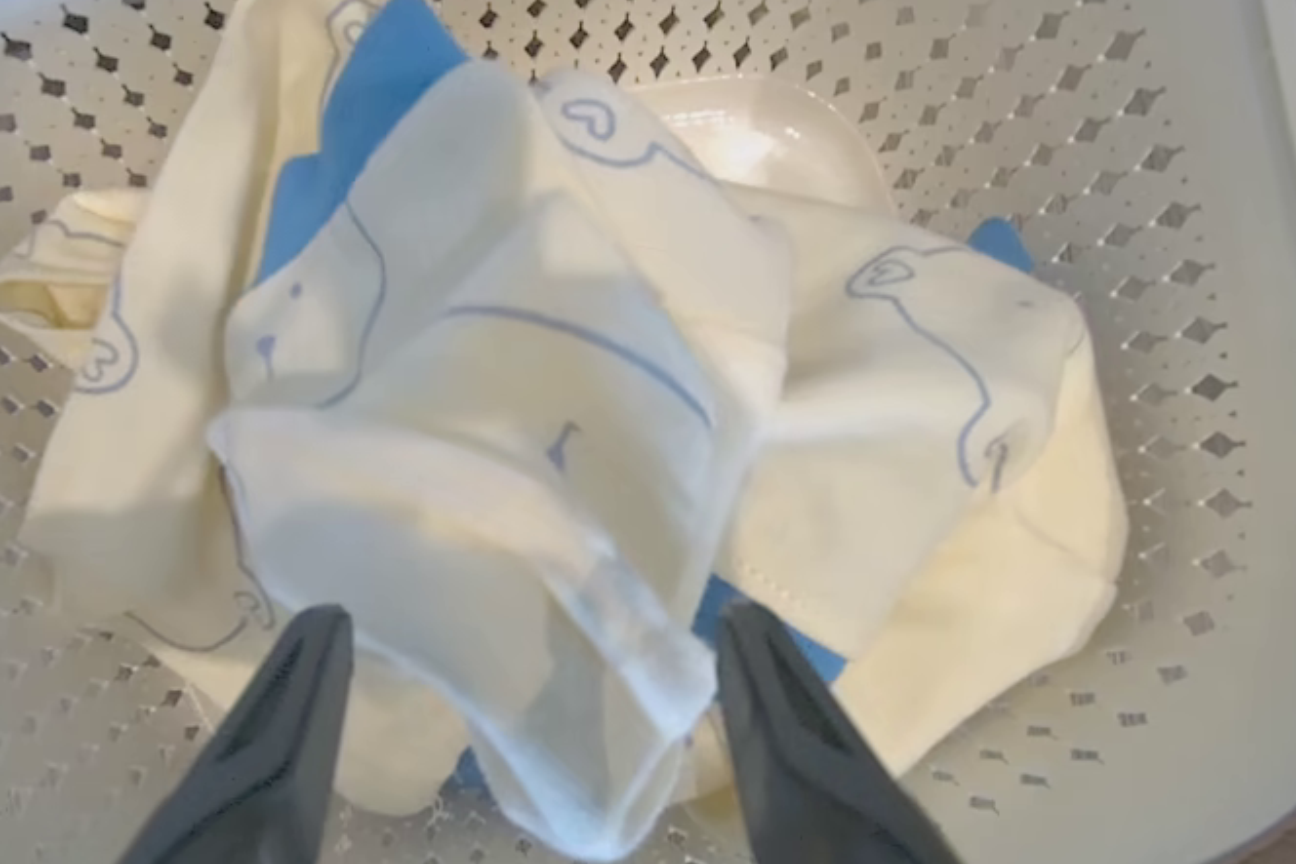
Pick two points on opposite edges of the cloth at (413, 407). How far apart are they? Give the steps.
Real size ≈ 23.7 cm
Edge pixels: (38, 230), (1004, 688)
Size in the image = √((1004 - 38)² + (688 - 230)²) = 1069 px
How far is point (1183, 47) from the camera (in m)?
0.183
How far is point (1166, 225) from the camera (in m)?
0.200
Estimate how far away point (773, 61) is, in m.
0.275
